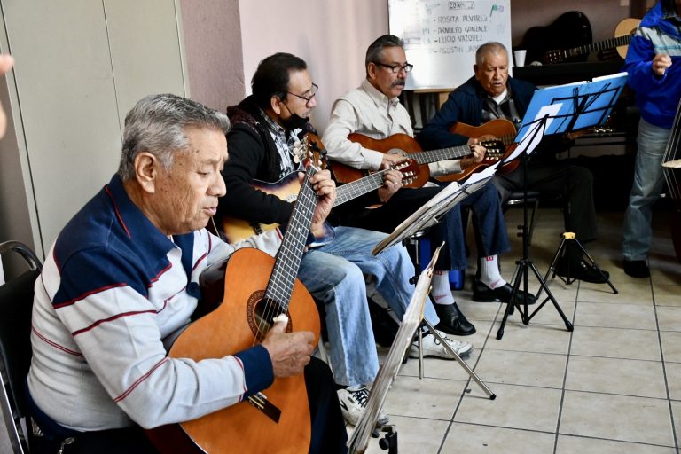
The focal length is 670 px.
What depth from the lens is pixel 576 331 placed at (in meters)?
2.97

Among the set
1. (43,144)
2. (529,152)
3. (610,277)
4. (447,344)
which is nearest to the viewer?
(43,144)

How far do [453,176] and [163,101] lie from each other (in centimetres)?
222

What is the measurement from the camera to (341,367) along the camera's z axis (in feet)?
7.25

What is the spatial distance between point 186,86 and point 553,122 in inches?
63.5

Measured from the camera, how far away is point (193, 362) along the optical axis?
125 centimetres

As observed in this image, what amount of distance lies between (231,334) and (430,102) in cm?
409

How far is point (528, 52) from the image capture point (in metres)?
5.93

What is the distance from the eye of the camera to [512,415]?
225 centimetres

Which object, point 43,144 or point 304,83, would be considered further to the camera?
point 304,83

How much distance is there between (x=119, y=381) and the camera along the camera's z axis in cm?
115

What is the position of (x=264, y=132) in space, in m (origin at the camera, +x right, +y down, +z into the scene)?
(-0.27, -0.34, 2.41)

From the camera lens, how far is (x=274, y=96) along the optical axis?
249 centimetres

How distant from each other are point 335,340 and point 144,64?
1.23m

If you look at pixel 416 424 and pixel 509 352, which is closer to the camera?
pixel 416 424

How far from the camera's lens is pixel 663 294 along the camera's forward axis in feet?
11.0

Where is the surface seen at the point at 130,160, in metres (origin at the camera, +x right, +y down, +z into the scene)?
(-0.41, -0.13, 1.31)

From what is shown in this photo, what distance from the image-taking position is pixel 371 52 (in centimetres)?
336

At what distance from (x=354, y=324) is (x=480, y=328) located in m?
1.05

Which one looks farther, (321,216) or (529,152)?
(529,152)

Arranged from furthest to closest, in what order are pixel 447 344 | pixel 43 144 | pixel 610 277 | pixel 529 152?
pixel 610 277 → pixel 529 152 → pixel 447 344 → pixel 43 144

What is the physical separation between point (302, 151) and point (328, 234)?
0.36 metres

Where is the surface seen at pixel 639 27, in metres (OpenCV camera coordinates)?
(1.55, -1.04, 3.50)
